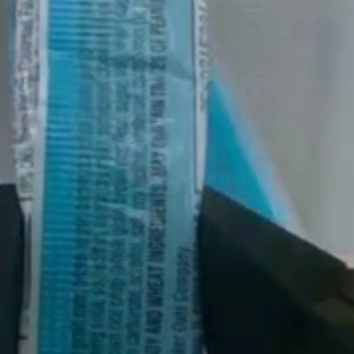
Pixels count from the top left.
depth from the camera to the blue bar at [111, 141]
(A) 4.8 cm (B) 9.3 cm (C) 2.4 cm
(B)
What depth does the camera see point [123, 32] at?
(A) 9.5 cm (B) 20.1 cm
(A)
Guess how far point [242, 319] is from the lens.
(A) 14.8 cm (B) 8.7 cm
(B)
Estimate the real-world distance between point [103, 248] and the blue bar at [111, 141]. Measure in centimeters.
1.5 cm.
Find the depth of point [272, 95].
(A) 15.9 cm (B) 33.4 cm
(A)
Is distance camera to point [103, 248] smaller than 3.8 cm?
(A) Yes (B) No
(B)
